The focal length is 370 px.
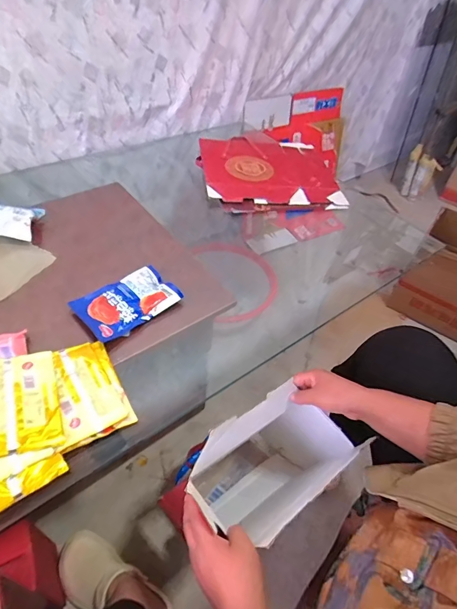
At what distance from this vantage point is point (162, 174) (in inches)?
47.85

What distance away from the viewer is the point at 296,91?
51.92 inches

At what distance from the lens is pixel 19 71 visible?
0.81 metres

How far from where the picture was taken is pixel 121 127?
1040mm

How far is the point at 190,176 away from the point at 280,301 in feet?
1.76

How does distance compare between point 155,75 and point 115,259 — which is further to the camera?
point 115,259

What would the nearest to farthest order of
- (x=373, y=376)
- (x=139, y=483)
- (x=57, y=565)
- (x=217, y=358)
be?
(x=373, y=376) < (x=57, y=565) < (x=139, y=483) < (x=217, y=358)

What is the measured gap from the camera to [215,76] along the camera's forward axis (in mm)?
1089

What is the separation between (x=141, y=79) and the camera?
0.98 m

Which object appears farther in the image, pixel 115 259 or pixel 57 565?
pixel 115 259

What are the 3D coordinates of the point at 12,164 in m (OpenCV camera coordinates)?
(-0.537, -0.347, 0.921)

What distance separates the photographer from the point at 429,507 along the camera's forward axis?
13.44 inches

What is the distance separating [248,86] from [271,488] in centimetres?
115.0

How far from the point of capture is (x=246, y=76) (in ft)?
3.77

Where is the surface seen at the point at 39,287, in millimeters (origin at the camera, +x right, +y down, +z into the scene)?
(-628, -57, 1237)

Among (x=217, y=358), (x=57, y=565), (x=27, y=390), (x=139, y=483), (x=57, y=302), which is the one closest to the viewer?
(x=27, y=390)

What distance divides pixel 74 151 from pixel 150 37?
0.35 metres

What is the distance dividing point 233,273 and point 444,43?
138.1cm

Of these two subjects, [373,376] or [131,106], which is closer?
[373,376]

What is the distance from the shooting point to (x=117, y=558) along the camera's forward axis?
78.8cm

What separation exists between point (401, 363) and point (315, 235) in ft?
3.39

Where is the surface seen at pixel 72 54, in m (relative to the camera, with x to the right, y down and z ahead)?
(-0.358, -0.573, 0.846)

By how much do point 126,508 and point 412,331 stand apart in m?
0.75
